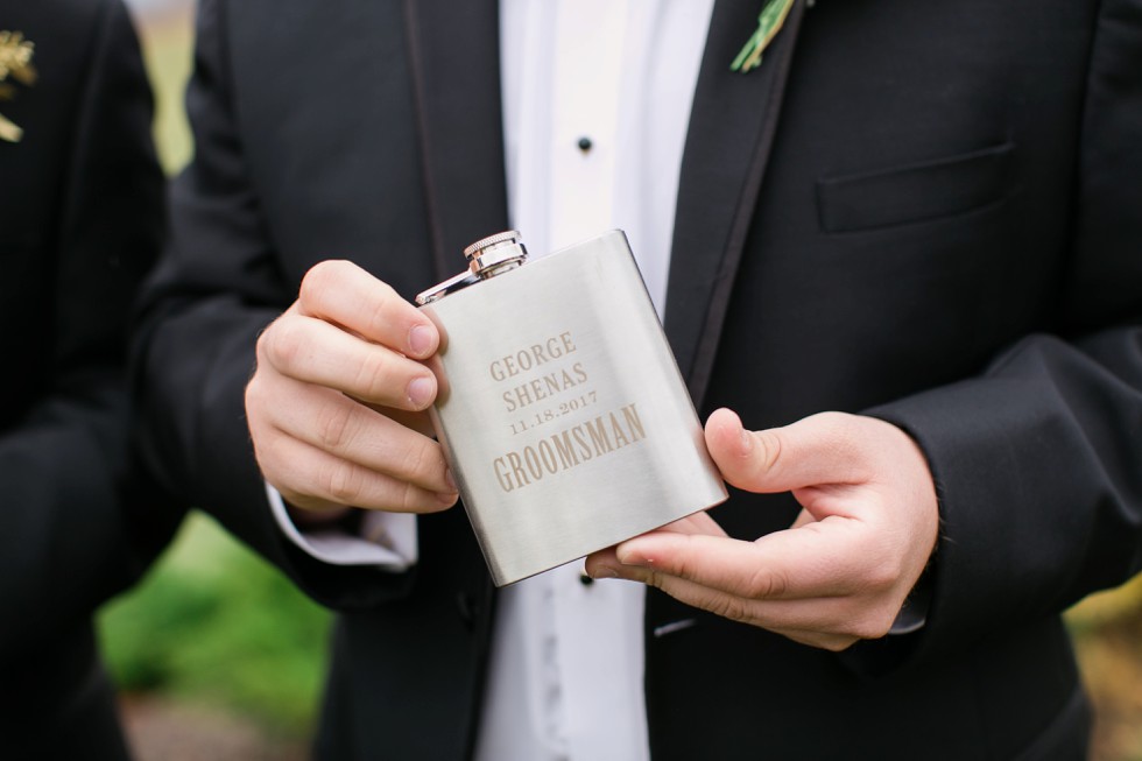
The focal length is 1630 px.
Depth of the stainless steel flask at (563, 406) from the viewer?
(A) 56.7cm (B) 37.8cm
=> (A)
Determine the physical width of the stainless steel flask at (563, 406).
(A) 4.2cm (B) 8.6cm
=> (B)
